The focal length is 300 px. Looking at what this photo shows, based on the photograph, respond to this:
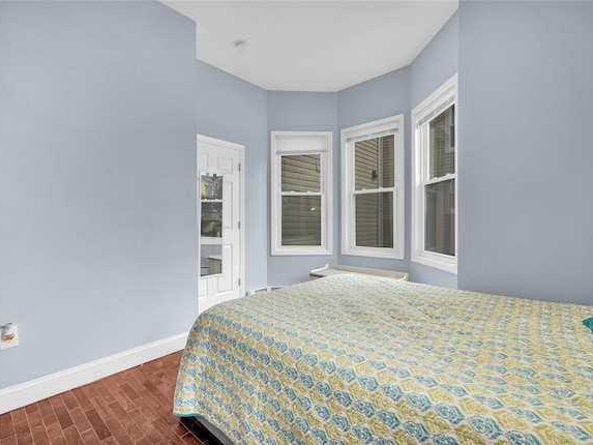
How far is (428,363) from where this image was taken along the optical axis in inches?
39.1

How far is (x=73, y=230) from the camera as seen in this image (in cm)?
199

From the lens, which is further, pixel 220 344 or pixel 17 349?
pixel 17 349

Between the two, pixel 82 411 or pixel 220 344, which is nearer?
pixel 220 344

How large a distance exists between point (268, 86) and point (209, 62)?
84 cm

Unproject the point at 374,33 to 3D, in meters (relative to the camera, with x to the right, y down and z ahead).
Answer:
(0.73, -1.79, 2.83)

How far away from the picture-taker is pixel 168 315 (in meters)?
2.55

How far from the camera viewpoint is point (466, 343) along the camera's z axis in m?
1.18

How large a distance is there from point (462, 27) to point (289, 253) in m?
2.95

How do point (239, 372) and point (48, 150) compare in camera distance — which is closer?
point (239, 372)

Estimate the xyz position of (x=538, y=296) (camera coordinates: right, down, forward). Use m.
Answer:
(1.58, 0.48, 1.96)

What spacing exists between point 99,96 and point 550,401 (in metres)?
2.83

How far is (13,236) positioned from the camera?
1.75m

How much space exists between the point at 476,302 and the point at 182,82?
285 cm

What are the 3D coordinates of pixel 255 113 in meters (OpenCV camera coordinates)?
(-0.54, -1.42, 3.85)

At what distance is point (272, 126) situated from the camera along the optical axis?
399cm

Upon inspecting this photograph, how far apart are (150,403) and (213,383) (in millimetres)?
705

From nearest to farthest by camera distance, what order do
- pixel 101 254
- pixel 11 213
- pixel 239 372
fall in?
1. pixel 239 372
2. pixel 11 213
3. pixel 101 254

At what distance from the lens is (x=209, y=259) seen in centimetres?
341

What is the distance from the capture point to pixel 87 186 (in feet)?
6.75

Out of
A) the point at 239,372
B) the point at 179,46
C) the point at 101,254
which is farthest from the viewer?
the point at 179,46

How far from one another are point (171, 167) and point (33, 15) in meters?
1.23

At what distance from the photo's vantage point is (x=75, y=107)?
200 centimetres
